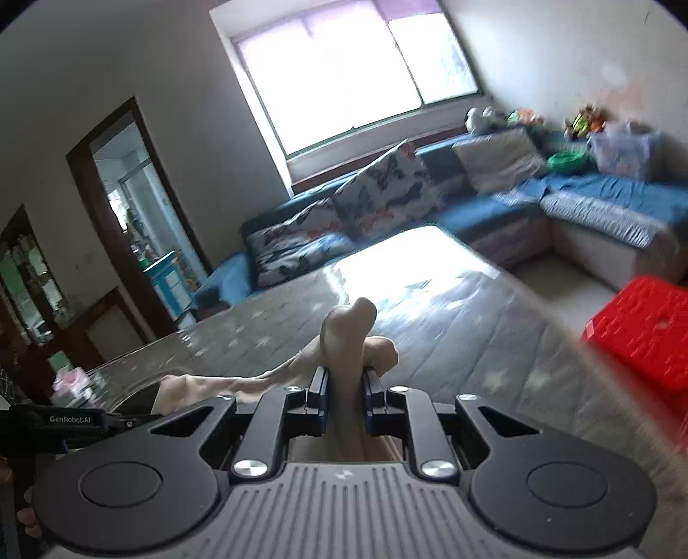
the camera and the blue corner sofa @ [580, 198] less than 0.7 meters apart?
Nope.
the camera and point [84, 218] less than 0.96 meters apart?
Nope.
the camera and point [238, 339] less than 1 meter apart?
Yep.
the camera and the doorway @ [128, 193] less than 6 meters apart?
Yep.
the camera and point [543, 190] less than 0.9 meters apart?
Nope.
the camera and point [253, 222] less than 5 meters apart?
Yep.
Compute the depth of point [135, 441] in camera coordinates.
0.06 meters.
